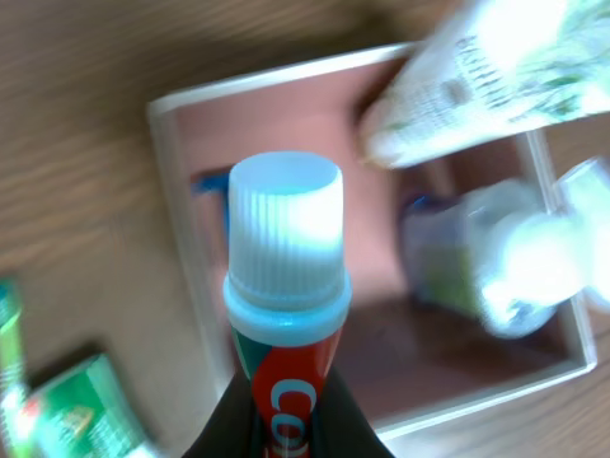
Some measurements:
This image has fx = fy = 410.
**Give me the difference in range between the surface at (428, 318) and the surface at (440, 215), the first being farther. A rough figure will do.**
7 cm

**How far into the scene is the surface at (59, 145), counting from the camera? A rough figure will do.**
27 cm

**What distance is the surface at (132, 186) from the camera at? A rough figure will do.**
28 cm

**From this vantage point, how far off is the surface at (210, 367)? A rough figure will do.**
29 cm

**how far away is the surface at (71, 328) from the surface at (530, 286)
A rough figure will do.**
28 cm

